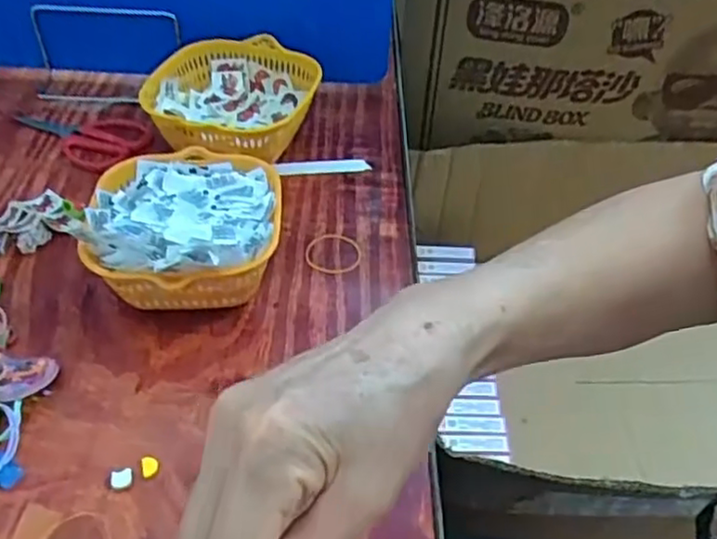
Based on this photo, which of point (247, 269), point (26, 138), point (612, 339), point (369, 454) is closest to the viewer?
point (369, 454)

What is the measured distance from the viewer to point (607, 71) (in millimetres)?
785

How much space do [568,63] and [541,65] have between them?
0.030 meters

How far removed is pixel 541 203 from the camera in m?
0.910

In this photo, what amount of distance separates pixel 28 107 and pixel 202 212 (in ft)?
1.156

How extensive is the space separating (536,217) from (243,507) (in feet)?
2.541

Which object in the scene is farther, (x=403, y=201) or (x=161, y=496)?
(x=403, y=201)

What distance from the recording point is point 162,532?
0.393 meters

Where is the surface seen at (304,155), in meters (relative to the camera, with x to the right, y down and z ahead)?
(-0.053, -0.111, 0.667)

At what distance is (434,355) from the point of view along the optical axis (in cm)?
25.0

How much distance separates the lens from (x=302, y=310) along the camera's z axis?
1.690ft

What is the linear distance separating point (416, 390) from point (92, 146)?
506 millimetres

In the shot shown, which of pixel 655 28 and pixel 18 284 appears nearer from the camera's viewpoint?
pixel 18 284

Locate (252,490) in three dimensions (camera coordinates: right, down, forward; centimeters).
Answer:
(-3.3, 6.9, 21.3)

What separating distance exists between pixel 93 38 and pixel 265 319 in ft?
1.373

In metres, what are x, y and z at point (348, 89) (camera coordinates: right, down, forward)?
(-0.010, -0.190, 0.724)

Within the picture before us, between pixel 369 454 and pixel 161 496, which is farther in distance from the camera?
pixel 161 496

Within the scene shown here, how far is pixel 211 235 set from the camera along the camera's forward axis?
1.612 ft

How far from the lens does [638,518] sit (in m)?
0.601

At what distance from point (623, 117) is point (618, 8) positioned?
0.148 m

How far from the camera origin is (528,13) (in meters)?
0.750

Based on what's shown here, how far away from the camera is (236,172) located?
0.543m

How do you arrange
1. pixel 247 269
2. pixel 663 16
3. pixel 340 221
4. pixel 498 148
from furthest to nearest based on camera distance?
1. pixel 498 148
2. pixel 663 16
3. pixel 340 221
4. pixel 247 269
